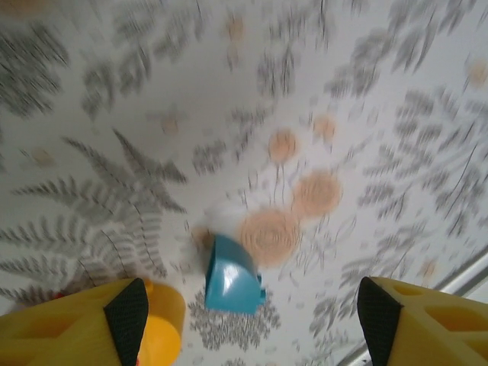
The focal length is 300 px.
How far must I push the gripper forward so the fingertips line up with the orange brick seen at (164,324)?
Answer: The remaining forward travel before the fingers are even with the orange brick seen at (164,324) is 4.2cm.
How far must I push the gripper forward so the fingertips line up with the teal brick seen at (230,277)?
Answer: The remaining forward travel before the fingers are even with the teal brick seen at (230,277) is 5.1cm.
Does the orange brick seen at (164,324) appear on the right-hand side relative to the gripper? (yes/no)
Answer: no
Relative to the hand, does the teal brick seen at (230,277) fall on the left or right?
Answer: Relative to the gripper, the teal brick seen at (230,277) is on the left.
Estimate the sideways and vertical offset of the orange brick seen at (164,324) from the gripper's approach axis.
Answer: Aligning the claw with the orange brick seen at (164,324) in the gripper's own frame takes 4.7cm to the left and 6.8cm down.
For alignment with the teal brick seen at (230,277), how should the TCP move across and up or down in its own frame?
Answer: The sideways and vertical offset from the gripper's axis to the teal brick seen at (230,277) is 1.0cm to the left and 4.2cm down.
